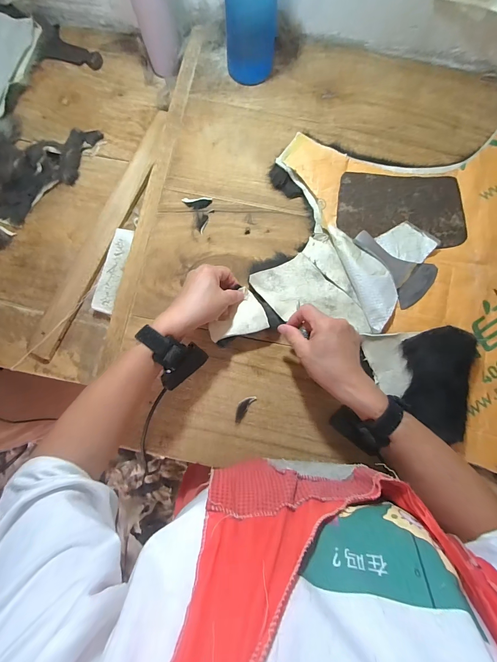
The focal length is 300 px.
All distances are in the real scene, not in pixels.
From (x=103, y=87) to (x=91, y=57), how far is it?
0.072 m

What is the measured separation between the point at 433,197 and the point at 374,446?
420 mm

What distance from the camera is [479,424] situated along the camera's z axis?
452mm

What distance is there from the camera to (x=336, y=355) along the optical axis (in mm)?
371

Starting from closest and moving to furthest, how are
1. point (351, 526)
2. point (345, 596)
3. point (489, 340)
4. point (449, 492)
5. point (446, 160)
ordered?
1. point (345, 596)
2. point (351, 526)
3. point (449, 492)
4. point (489, 340)
5. point (446, 160)

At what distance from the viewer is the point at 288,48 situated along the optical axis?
554 millimetres

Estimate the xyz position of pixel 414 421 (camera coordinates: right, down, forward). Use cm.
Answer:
(19.6, 10.7, 35.7)

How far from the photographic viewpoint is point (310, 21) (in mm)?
544

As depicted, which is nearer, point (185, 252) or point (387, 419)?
point (387, 419)

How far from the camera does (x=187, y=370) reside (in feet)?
1.397

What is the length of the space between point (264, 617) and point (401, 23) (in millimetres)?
809

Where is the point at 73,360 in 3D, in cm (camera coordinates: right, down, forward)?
(-30.0, 5.0, 51.9)

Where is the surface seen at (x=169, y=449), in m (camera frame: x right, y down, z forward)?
(-0.119, 0.179, 0.456)

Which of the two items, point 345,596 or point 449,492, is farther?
point 449,492

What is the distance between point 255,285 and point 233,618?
1.257 feet

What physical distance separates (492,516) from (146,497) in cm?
133.5

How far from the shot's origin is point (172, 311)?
0.380 metres

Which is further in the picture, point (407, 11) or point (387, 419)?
point (407, 11)

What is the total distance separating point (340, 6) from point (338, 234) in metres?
0.399

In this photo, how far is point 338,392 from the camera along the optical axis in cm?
36.7

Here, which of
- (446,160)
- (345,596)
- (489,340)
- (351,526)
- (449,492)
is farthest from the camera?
(446,160)

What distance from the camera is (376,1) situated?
1.621 ft

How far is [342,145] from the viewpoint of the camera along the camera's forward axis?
1.738 ft
